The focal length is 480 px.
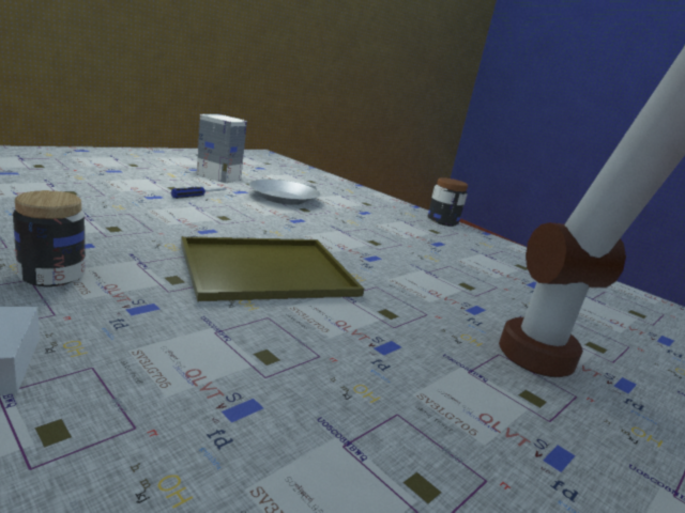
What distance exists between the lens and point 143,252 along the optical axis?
2.365 ft

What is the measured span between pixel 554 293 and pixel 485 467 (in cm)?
24.2

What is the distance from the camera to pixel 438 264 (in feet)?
2.965

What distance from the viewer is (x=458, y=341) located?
2.094 ft

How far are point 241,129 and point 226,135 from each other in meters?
0.047

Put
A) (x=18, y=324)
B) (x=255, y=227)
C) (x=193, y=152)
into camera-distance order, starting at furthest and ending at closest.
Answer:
(x=193, y=152) > (x=255, y=227) > (x=18, y=324)

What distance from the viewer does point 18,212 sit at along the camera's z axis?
54.5 centimetres

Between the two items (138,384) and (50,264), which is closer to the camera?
(138,384)

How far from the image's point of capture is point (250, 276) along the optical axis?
0.704 m

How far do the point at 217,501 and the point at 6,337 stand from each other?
0.243 metres

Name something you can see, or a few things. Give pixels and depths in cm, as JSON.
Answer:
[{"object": "jar", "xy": [49, 237], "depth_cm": 55.2}, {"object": "plate", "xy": [284, 191], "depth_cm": 119.2}, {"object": "box", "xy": [221, 148], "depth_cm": 116.3}]

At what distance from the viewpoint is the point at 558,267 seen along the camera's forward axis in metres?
0.551

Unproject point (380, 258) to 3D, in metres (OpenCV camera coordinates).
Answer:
(0.069, 0.003, 0.881)

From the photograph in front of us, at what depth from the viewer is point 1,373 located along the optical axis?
15.52 inches

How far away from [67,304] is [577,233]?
1.934ft

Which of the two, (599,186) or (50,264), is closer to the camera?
(599,186)

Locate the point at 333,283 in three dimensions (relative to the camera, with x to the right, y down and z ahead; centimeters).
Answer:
(-1.4, 4.1, 73.1)

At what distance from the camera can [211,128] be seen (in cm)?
116.0
